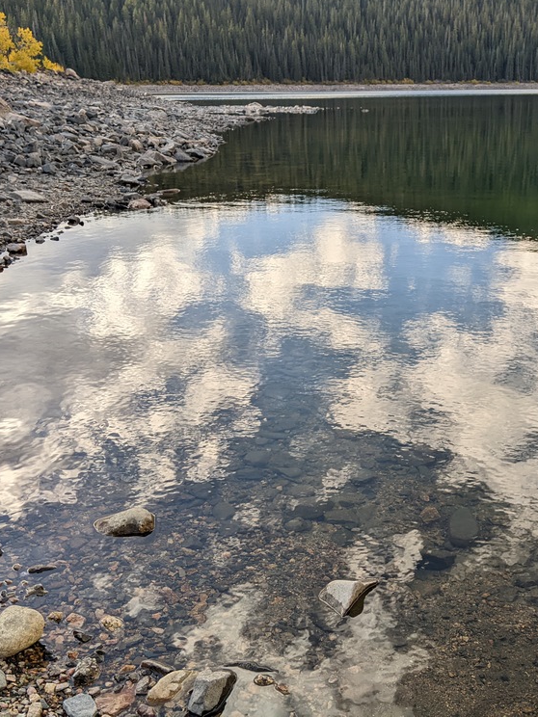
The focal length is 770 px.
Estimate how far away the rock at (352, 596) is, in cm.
243.6
